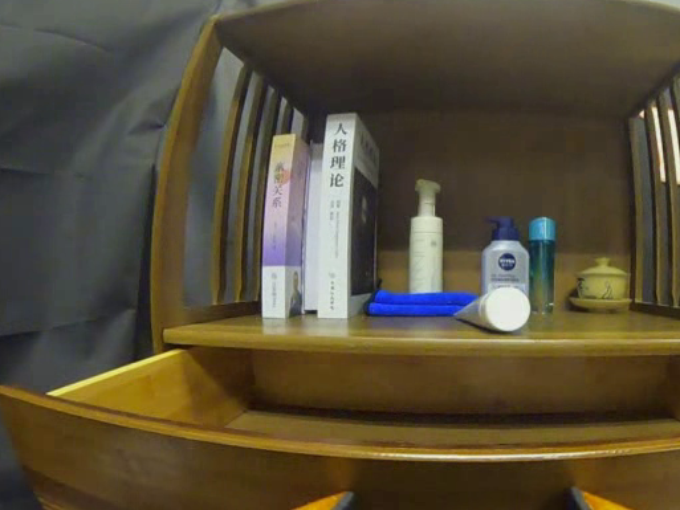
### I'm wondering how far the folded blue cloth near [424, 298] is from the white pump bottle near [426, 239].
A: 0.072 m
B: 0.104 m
B

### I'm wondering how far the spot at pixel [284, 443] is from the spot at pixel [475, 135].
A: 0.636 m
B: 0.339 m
A

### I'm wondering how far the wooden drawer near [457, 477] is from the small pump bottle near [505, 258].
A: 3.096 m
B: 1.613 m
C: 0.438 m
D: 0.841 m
C

